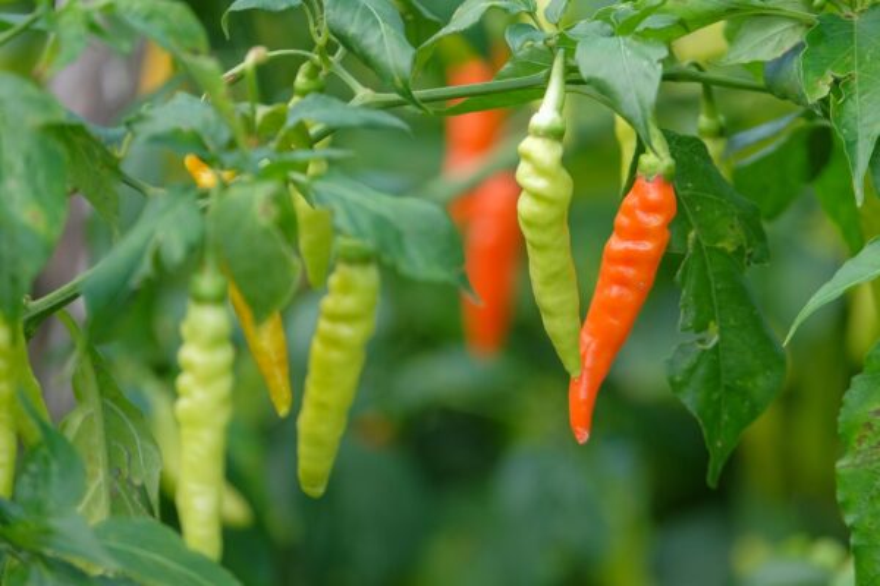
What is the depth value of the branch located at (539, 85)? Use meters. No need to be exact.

Approximately 0.59 meters.

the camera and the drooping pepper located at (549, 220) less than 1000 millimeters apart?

yes

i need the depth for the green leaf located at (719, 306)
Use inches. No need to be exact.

The depth is 25 inches.

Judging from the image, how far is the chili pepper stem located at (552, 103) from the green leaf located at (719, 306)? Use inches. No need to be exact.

They're about 4 inches apart.

